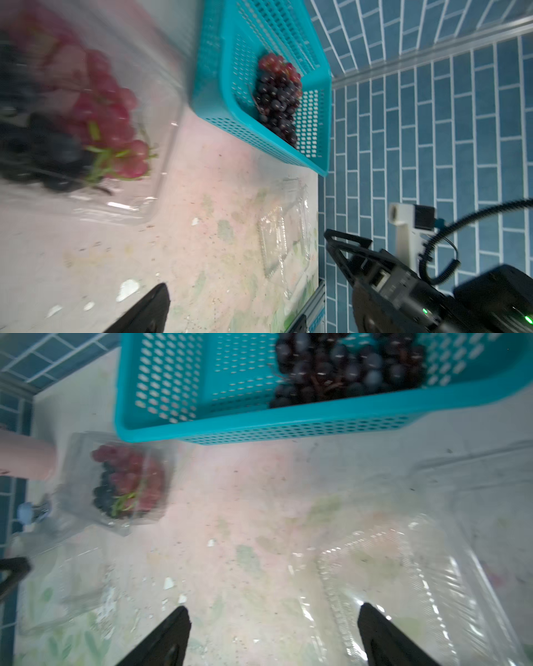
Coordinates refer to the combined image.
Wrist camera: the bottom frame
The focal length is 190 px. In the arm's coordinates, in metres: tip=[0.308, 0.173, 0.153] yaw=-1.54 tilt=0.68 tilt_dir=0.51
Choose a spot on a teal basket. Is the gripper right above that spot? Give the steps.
Teal basket: pixel (260, 416)
Spot straight below the gripper: (309, 563)
Offset right in the picture ≈ -0.025 m
Offset up in the picture ≈ 0.129 m
Picture right, in the arm's axes = (cos(yaw), sin(yaw)) = (cos(-1.54), sin(-1.54)) = (0.031, -1.000)
Picture up, in the arm's axes = (-sin(yaw), cos(yaw)) = (1.000, 0.031)
Move = offset right · picture right + offset up · picture up = -0.025 · (0.031, -1.000) + 0.129 · (1.000, 0.031) = (0.128, 0.029) m
New position = tip + move = (0.308, 0.173) + (0.128, 0.029) = (0.436, 0.202) m
Distance to move = √(0.128² + 0.029²) = 0.131 m
Lined up (within 0.02 m)? 0.131 ≥ 0.02, so no
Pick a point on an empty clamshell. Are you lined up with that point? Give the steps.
Empty clamshell: pixel (404, 577)
Spot straight below the gripper: (309, 563)
Offset right in the picture ≈ 0.098 m
Offset up in the picture ≈ -0.007 m
Picture right, in the arm's axes = (cos(yaw), sin(yaw)) = (cos(-1.54), sin(-1.54)) = (0.031, -1.000)
Picture up, in the arm's axes = (-sin(yaw), cos(yaw)) = (1.000, 0.031)
Move = offset right · picture right + offset up · picture up = 0.098 · (0.031, -1.000) + (-0.007) · (1.000, 0.031) = (-0.004, -0.098) m
New position = tip + move = (0.308, 0.173) + (-0.004, -0.098) = (0.304, 0.075) m
Distance to move = √((-0.004)² + (-0.098)²) = 0.098 m
Lined up (within 0.02 m)? 0.098 ≥ 0.02, so no
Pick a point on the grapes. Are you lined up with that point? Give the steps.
Grapes: pixel (346, 371)
Spot straight below the gripper: (309, 563)
Offset right in the picture ≈ 0.048 m
Offset up in the picture ≈ 0.191 m
Picture right, in the arm's axes = (cos(yaw), sin(yaw)) = (cos(-1.54), sin(-1.54)) = (0.031, -1.000)
Picture up, in the arm's axes = (-sin(yaw), cos(yaw)) = (1.000, 0.031)
Move = offset right · picture right + offset up · picture up = 0.048 · (0.031, -1.000) + 0.191 · (1.000, 0.031) = (0.192, -0.042) m
New position = tip + move = (0.308, 0.173) + (0.192, -0.042) = (0.500, 0.131) m
Distance to move = √(0.192² + (-0.042)²) = 0.197 m
Lined up (within 0.02 m)? 0.197 ≥ 0.02, so no
